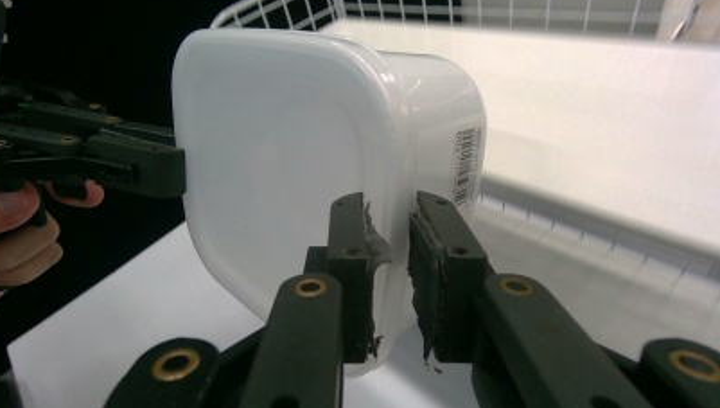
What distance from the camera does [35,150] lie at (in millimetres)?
166

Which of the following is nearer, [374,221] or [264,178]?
[374,221]

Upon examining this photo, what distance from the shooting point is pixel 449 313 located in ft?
0.25

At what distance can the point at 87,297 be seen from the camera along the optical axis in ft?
1.55

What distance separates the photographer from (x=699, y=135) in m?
0.17

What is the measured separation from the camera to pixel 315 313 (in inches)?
2.39

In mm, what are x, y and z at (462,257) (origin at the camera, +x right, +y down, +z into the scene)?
(19, 10, 74)

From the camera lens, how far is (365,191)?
0.12m

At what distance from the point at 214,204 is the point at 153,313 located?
0.31 meters

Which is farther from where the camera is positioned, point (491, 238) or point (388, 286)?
point (491, 238)

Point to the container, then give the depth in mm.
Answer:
(334, 139), 121 mm

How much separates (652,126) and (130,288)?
0.52m

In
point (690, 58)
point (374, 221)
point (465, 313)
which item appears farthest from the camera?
point (690, 58)

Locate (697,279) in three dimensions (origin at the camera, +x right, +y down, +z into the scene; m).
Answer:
(0.266, 0.059, 0.309)

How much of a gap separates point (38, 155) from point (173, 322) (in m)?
0.30

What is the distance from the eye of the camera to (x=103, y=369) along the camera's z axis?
1.281ft

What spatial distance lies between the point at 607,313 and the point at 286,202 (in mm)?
281

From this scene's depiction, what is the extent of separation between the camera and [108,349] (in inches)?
16.06
